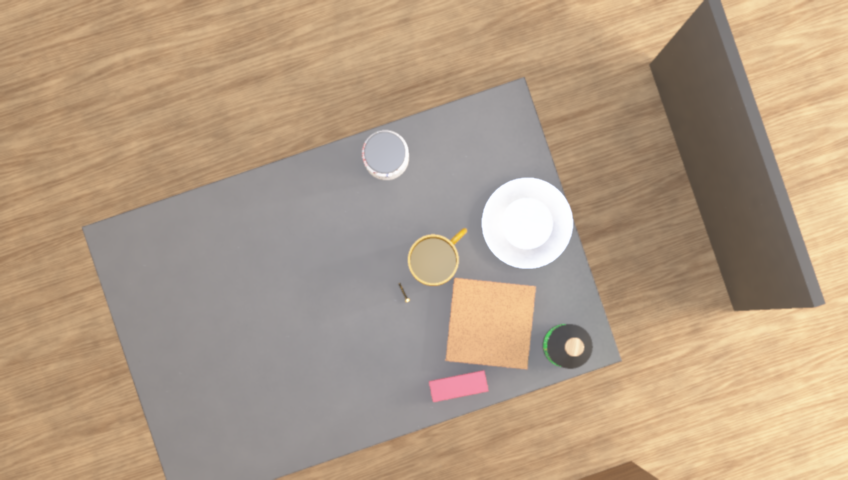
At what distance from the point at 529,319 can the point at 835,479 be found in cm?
112.1

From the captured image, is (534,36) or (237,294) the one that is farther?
(534,36)

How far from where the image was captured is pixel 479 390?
405.7 cm

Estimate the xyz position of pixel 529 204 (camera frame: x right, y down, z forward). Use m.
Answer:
(0.187, -0.063, 4.092)

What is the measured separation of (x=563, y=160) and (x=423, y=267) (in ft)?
2.925

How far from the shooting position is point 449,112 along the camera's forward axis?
4.102 meters

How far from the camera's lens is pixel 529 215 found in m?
4.091

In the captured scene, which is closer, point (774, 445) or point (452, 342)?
point (452, 342)

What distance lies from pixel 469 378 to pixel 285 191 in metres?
0.465

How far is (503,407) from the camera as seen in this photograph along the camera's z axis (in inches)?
192.15

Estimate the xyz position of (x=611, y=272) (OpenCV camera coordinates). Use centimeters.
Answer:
(39.7, 6.9, 489.1)

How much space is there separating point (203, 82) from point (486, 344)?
3.767 feet

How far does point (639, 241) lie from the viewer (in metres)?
4.893

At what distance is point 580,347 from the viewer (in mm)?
3786

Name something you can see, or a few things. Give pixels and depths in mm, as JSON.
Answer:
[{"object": "block", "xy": [458, 386], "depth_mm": 4057}, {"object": "mug", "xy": [434, 258], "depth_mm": 4089}]

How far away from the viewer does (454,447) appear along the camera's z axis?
16.003 feet

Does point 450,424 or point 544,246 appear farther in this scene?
point 450,424

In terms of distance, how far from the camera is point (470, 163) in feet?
13.448
